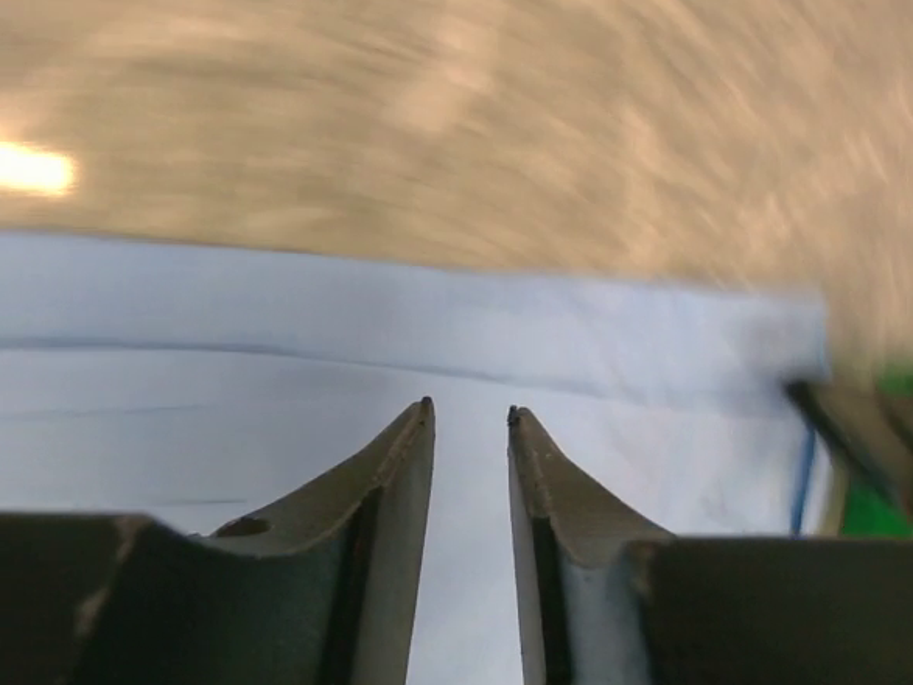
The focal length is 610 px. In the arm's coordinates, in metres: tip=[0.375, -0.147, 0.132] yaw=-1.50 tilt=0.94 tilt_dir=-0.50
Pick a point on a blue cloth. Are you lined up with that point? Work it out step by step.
Blue cloth: pixel (179, 380)
Where the gripper would land if lowered vertically: (304, 356)
Gap right in the picture ~ -0.047 m
Gap up in the picture ~ -0.006 m
Picture right, in the arm's axes = (cos(yaw), sin(yaw)) = (cos(-1.50), sin(-1.50)) = (0.071, -0.997)
Picture up, in the arm's axes = (-sin(yaw), cos(yaw)) = (0.997, 0.071)
Move = gap right * picture right + gap up * picture up = -0.047 * (0.071, -0.997) + (-0.006) * (0.997, 0.071) = (-0.009, 0.046) m
Target = tip + move = (0.375, -0.147) + (-0.009, 0.046) = (0.366, -0.101) m
Length of the move = sqrt((-0.009)**2 + 0.046**2) = 0.047 m
Lined up (within 0.02 m)? 0.047 >= 0.02, so no
